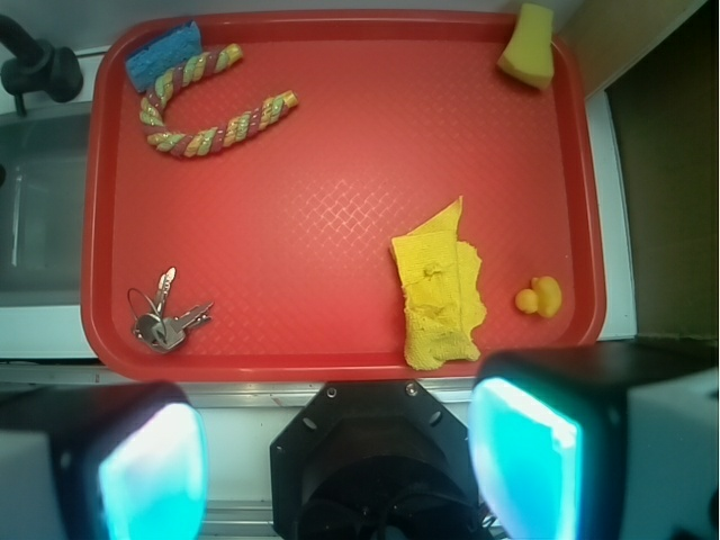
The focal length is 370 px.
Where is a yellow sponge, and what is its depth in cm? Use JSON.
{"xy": [529, 44], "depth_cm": 29.2}
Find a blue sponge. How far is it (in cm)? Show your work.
Pixel: (163, 53)
Edge pixels: (129, 79), (199, 29)
Span in the image = √((199 - 129)² + (79 - 29)²) = 86 px
Real span ≈ 7.1 cm
Depth = focal length × real span / span in the image = 370 × 7.1 / 86 = 30.5 cm
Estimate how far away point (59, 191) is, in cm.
30.6
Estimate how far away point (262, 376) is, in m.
0.272
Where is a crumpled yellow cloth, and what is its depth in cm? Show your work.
Pixel: (440, 294)
Edge pixels: (432, 217), (449, 360)
Span in the image = √((449 - 432)² + (360 - 217)²) = 144 px
Real span ≈ 11.1 cm
Depth = focal length × real span / span in the image = 370 × 11.1 / 144 = 28.5 cm
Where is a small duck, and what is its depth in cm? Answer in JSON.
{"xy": [540, 298], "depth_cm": 28.7}
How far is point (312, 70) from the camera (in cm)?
31.0
